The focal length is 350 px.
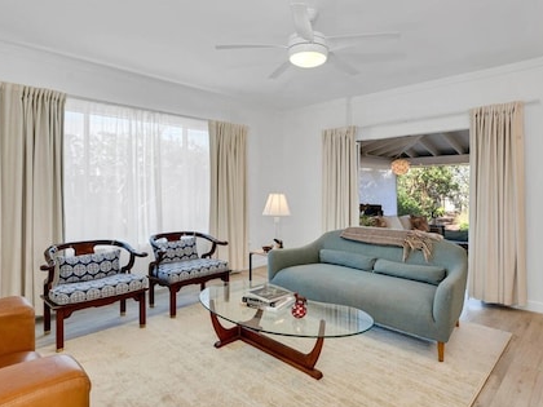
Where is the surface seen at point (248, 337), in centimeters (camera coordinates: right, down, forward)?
(-17, 112, 304)

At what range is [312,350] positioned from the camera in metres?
2.64

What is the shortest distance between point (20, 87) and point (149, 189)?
1.68m

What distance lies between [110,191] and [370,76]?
346 centimetres

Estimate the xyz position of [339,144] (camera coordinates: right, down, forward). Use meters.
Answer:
(1.06, -0.92, 5.34)

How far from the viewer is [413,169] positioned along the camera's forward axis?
8617 millimetres

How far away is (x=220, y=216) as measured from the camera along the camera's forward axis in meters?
5.32

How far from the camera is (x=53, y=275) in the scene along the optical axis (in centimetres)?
331

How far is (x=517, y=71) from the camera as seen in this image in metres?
3.66

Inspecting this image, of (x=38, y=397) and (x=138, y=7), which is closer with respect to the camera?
(x=38, y=397)

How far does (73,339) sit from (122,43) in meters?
2.79

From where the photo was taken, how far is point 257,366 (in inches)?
106

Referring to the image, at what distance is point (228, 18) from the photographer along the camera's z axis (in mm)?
2922

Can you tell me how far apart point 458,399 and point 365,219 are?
411 centimetres

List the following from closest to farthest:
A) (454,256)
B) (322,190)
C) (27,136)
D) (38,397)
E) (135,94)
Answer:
(38,397), (454,256), (27,136), (135,94), (322,190)

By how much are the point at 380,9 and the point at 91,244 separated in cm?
359

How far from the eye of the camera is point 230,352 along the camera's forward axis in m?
2.95

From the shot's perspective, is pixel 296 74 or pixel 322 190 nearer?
pixel 296 74

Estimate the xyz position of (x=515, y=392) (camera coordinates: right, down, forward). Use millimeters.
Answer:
(1617, 1247, 2235)

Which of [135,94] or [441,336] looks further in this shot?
[135,94]

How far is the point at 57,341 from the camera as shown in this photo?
3.13 metres

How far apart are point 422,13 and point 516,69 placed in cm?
179

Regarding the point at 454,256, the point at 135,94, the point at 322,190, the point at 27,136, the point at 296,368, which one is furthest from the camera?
the point at 322,190
